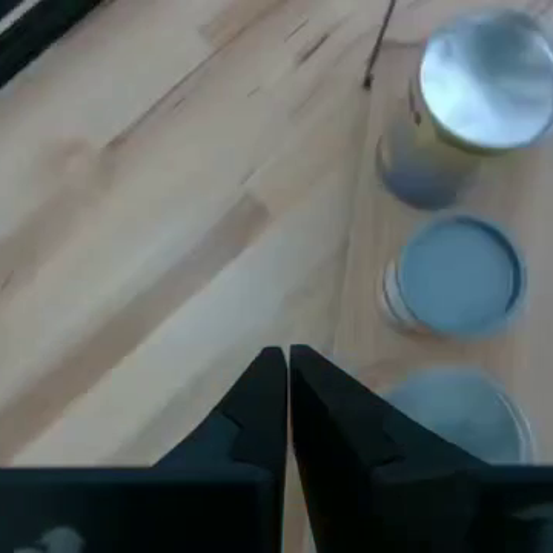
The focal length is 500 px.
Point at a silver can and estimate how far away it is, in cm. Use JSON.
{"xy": [486, 100], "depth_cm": 22.4}
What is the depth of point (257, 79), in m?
0.380
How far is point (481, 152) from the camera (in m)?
0.226
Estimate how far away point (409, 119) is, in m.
0.246
